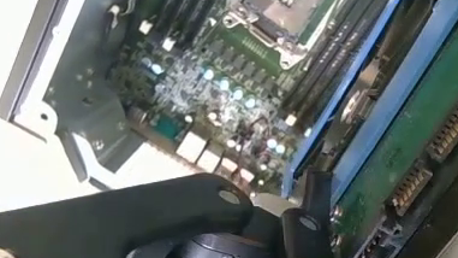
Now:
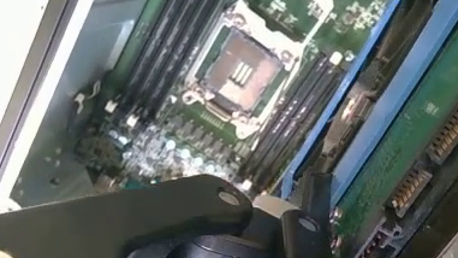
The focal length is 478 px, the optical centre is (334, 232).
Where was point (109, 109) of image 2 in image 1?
[144, 30]
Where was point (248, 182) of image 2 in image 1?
[292, 118]
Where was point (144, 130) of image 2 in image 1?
[180, 58]
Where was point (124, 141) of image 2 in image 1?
[158, 71]
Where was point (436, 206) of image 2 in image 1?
moved
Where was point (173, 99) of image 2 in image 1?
[213, 22]
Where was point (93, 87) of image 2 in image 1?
[127, 2]
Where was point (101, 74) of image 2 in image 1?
out of view
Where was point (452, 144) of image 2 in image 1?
moved
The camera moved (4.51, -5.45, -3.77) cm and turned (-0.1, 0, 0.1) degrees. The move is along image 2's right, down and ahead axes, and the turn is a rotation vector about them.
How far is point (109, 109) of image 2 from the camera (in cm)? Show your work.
In image 1: (144, 30)
Lens distortion: small
Corrected for the turn = (144, 30) rotated by (0.1, 0, -0.1) degrees = (144, 29)
Disparity in y = 29 − 109 = -80 px
Pixels from centre = 29 − 232 = -203 px
Depth = (focal length × move down − pixels from centre × move ahead) / disparity = (478 × (-5.45) − (-203) × (-3.77)) / (-80) = (-2605.1 − 765.31) / (-80) = -3370.41 / (-80) = 42.1 cm
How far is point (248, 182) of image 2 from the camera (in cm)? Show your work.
In image 1: (292, 118)
Lens distortion: small
Corrected for the turn = (292, 118) rotated by (0.1, 0, -0.1) degrees = (292, 117)
Disparity in y = 117 − 182 = -65 px
Pixels from centre = 117 − 232 = -115 px
Depth = (focal length × move down − pixels from centre × move ahead) / disparity = (478 × (-5.45) − (-115) × (-3.77)) / (-65) = (-2605.1 − 433.55) / (-65) = -3038.65 / (-65) = 46.7 cm
